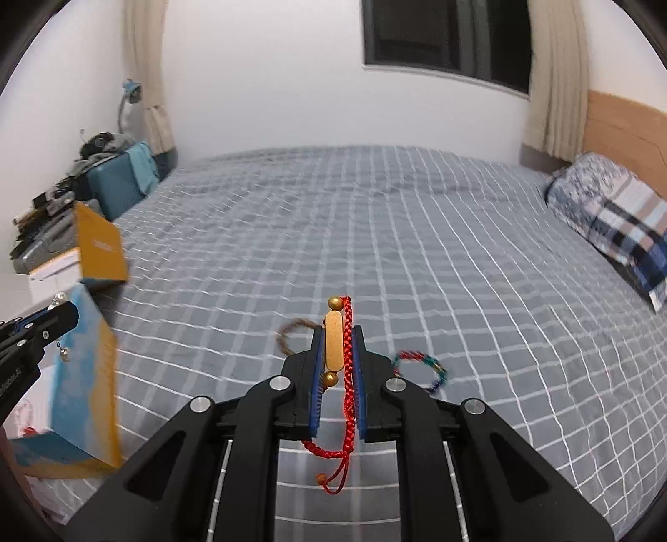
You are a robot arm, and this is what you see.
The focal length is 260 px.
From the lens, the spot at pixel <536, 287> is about 37.3cm away.
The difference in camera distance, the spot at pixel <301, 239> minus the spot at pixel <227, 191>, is -26.0cm.
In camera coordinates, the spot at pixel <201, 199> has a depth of 78.3cm.
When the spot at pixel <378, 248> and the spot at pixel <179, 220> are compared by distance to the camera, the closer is the spot at pixel <378, 248>.
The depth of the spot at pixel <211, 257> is 48.3cm.
